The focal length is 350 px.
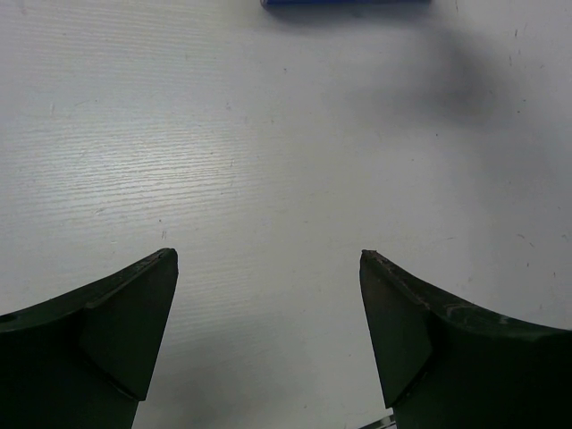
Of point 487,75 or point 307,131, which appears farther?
point 487,75

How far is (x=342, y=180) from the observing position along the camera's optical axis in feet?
1.12

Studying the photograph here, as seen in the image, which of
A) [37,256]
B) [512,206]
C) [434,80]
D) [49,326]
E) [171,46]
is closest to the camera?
[49,326]

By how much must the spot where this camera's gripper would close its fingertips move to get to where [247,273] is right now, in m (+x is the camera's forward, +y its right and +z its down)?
(0.149, -0.022, 0.030)

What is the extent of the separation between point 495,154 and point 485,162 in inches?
0.83

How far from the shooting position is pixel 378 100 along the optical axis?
367 millimetres

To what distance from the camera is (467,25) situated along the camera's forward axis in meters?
0.43

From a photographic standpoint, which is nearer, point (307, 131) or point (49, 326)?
point (49, 326)

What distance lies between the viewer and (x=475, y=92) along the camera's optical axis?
42.2 cm

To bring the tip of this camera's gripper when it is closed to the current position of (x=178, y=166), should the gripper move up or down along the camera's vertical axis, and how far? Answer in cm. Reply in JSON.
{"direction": "up", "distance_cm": 5.8}

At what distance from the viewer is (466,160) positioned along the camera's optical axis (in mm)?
406

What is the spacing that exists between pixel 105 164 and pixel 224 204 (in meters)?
0.10

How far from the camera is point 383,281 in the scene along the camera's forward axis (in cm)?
11.3

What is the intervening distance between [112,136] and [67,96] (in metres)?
0.04

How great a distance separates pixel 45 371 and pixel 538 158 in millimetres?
557

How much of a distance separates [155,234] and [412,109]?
0.30m

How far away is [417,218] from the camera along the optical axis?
0.37m

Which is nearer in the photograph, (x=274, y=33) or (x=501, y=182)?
(x=274, y=33)

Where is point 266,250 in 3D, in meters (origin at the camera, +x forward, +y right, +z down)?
(0.306, -0.011, 0.028)

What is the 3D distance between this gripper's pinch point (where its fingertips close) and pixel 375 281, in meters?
0.05

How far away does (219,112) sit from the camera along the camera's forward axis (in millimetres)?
302

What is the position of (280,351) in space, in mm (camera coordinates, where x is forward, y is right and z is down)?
(302, 1, 115)

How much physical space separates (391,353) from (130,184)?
0.23 metres

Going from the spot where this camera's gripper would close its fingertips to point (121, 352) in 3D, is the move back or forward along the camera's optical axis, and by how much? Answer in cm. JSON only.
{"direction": "back", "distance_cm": 5.1}

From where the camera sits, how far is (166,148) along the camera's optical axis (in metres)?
0.28

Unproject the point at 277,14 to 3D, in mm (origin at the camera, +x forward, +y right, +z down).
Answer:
(332, -2, -194)

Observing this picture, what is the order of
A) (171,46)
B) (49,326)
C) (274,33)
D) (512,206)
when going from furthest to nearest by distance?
(512,206)
(274,33)
(171,46)
(49,326)
